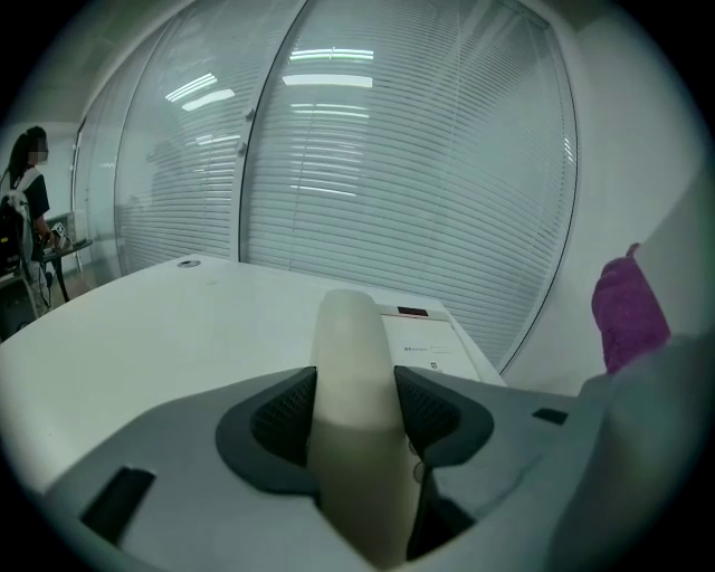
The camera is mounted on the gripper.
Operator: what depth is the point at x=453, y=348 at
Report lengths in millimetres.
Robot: 160 millimetres
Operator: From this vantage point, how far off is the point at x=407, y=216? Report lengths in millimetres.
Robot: 408 millimetres
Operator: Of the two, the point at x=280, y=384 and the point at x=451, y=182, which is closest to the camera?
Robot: The point at x=280, y=384
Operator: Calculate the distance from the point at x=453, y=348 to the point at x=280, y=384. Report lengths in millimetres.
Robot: 168 millimetres
